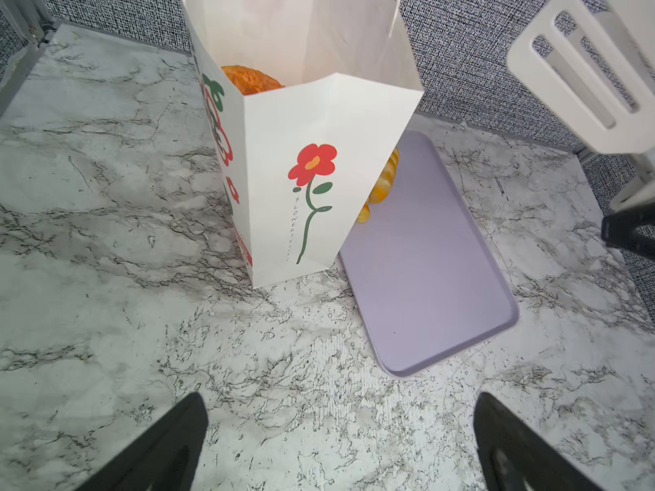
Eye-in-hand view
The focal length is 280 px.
sensor-to-pixel (130, 60) distance (mm): 466
pixel (10, 195) z distance from camera (mm): 342
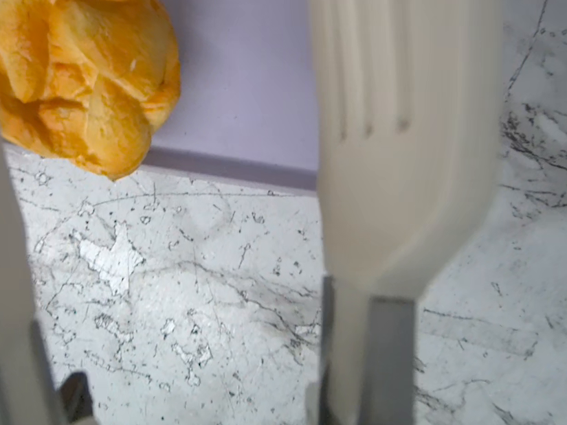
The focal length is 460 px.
sensor-to-pixel (556, 381) distance (mm): 269
pixel (195, 115) z distance from camera (mm): 219
